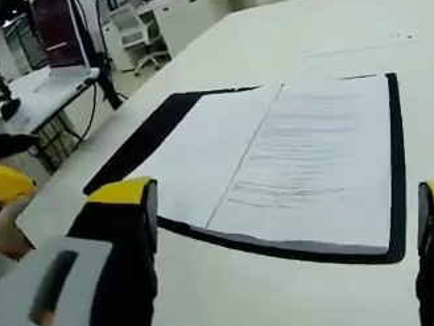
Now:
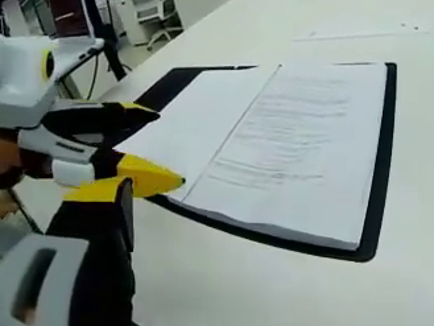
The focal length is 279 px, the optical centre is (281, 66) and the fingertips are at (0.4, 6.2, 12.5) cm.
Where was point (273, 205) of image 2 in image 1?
[299, 221]
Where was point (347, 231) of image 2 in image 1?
[375, 238]
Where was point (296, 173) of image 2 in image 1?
[317, 189]
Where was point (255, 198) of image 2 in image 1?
[280, 217]
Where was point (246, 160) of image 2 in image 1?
[264, 181]
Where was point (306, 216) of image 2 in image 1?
[334, 228]
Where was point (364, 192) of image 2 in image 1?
[386, 200]
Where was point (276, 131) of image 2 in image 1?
[290, 149]
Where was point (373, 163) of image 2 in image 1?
[390, 172]
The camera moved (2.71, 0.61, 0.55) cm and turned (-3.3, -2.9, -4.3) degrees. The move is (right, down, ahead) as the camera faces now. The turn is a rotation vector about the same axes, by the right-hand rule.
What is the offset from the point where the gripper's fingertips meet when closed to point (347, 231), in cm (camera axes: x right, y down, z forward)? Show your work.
Match in image 1: (375, 238)
Lens distortion: too large to triangulate
Depth by eye ≈ 19.7 cm
Right of the camera ≈ 5.5 cm
Down from the camera ≈ 13.7 cm
From the fingertips = (right, down, depth) - fingertips = (5.5, 13.7, 19.7) - (0.4, 6.2, 12.5) = (5.1, 7.5, 7.2) cm
Between the fingers? no
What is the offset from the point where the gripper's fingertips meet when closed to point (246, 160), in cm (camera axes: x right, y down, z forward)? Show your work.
Match in image 1: (264, 181)
Lens distortion: small
With the camera's turn undone = (264, 181) rotated by (3.3, 2.9, 4.3) degrees = (271, 161)
Parallax in x = 271 - 246 = 25 px
Pixels from centre = 271 - 281 = -10 px
Depth = (focal length * move right - pixels from centre * move ahead) / parallax = (279 * 2.71 - (-10) * 0.55) / 25 = (756.09 - (-5.5)) / 25 = 761.59 / 25 = 30.5 cm
Right of the camera ≈ -4.0 cm
Down from the camera ≈ 10.7 cm
From the fingertips = (right, down, depth) - fingertips = (-4.0, 10.7, 30.5) - (0.4, 6.2, 12.5) = (-4.4, 4.5, 18.0) cm
Between the fingers? no
